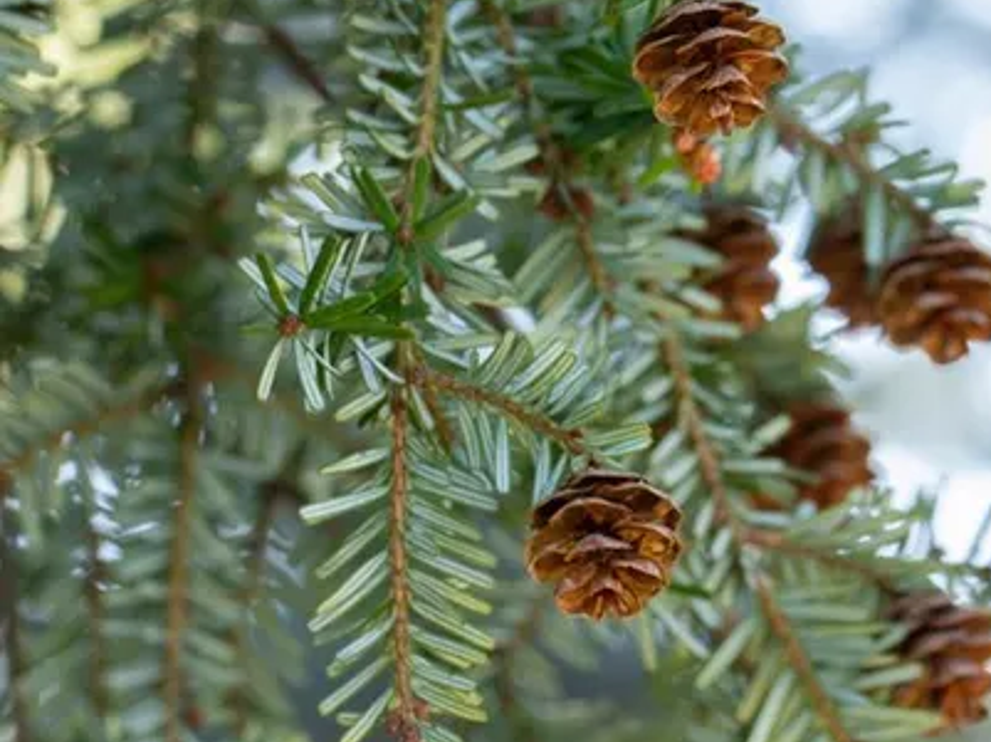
From the viewpoint of this shot, is the conifer branch at (409, 372) under 9.9in away? (Y/N) -> N
Pick the nearer of the drooping branch at (181, 693) and the pine cone at (604, 542). -> the pine cone
What's the z-distance of point (700, 72) from the camera? No need to be exact. -> 12in
Where along the depth axis is point (900, 646), counting from the camera? No need to be exact. -> 15in
Can you tell how far point (831, 102) is from the camera? No need to be exact. -> 15in
If you measured straight from point (831, 102) to the pine cone at (604, 542) with a ruler, what would you get? No need to be exact. -> 4in
distance from camera to point (653, 335)? No need to be exact. -> 15in
Determine the distance from the conifer branch at (409, 372) to the drooping branch at (181, 693). No need to be exact. -> 5in
